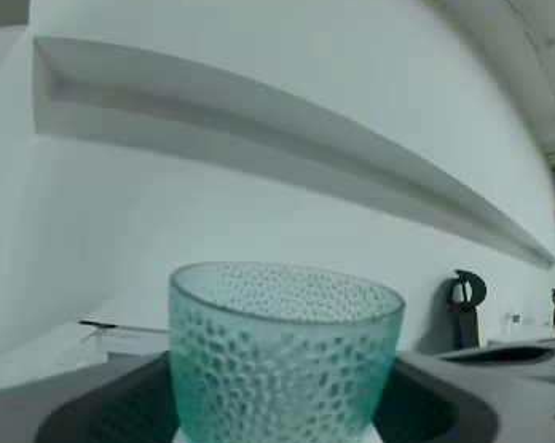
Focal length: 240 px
### Where in the image do you see the translucent teal dimpled cup, and how far from the camera (in millimetres)?
(283, 386), 48mm

### is the camera less than 1100mm away from point (152, 284)
Yep.

### Not the pixel distance, the real one: how far is point (356, 82) from point (353, 115)? Roughly is fine.
My estimate is 118mm.

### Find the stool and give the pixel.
This image doesn't seem to have a stool in it.

